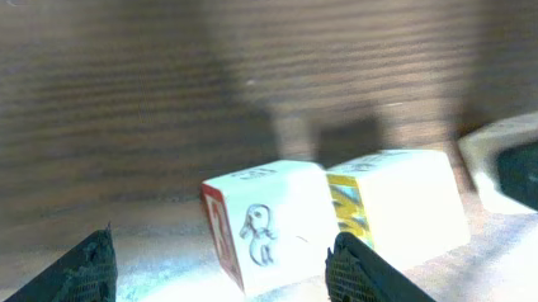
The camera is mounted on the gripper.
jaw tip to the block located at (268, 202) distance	2.5 centimetres.
